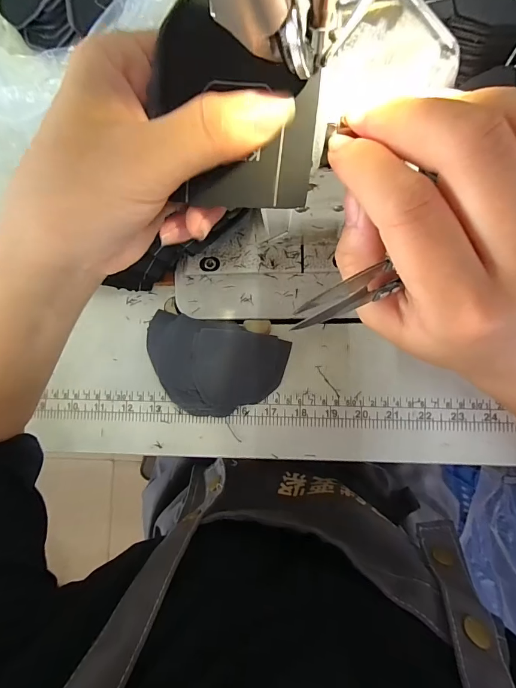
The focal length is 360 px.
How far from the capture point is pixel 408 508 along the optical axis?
389mm

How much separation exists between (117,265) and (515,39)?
0.279m

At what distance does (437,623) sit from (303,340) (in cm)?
20.4

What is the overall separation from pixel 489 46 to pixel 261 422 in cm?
30.4

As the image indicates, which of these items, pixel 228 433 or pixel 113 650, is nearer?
pixel 113 650

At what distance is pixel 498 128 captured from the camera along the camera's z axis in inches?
3.54

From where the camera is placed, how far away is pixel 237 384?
30.5 centimetres

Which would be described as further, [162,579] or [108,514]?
[108,514]

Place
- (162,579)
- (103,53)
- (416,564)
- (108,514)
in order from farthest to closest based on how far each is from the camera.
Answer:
(108,514) > (416,564) > (162,579) > (103,53)

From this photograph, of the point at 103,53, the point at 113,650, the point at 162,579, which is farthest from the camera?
the point at 162,579

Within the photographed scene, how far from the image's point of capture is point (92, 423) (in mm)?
318

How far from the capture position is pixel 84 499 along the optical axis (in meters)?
0.974

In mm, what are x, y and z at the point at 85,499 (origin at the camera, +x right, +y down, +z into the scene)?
(-467, 424, 977)

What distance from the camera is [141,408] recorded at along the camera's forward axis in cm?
31.7

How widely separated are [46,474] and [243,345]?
2.851 ft

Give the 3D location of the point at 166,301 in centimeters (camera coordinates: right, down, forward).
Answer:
(-8.3, -3.9, 32.4)

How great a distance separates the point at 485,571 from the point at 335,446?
51.9cm

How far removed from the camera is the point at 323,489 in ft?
1.124

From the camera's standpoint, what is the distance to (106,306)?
32.9 centimetres

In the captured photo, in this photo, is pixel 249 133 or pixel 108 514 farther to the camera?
pixel 108 514

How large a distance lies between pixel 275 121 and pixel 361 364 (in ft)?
0.715

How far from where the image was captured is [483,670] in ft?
0.609

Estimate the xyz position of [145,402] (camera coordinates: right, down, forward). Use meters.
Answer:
(-0.099, 0.052, 0.318)
